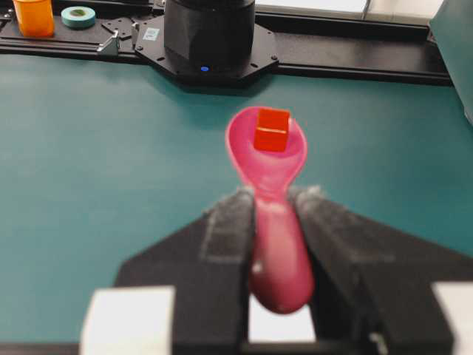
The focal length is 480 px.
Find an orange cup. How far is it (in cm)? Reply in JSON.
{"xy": [33, 12], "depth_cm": 67.5}
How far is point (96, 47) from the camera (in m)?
0.681
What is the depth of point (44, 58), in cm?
65.8
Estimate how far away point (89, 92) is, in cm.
60.9
